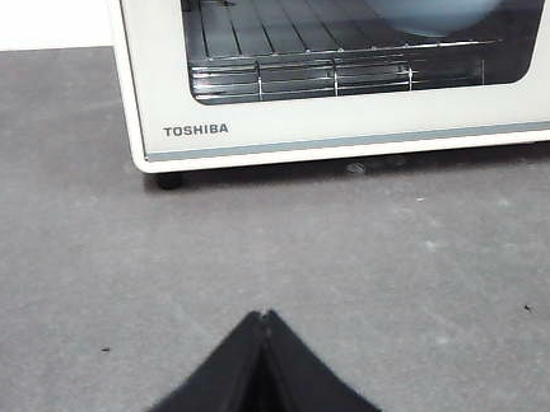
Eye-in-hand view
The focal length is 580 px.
Measured from the camera, the surface at (36, 102) is 22 inches away.
In camera coordinates, the surface at (176, 251) has a depth of 14 inches.
The camera is separated from the surface at (400, 249) by 14 inches.
The distance from the camera to the surface at (197, 129) is 15 inches.
The picture puts the surface at (231, 176) at a depth of 17 inches.
The distance between the lens and the surface at (353, 274) is 13 inches.
